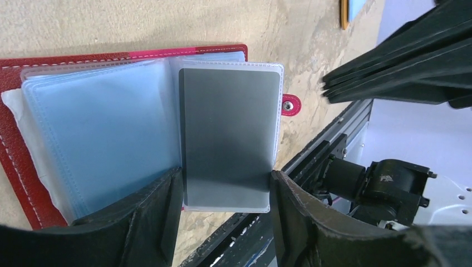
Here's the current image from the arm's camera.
Can you estimate how wide the grey card at column 228, row 139 actually is (cm)?
=> 5.4
Can you tell me whether the light blue card at column 106, row 139 or the grey card at column 228, row 139 is closer to the camera?
=> light blue card
real length of the grey card at column 228, row 139 (cm)?
=> 8.7
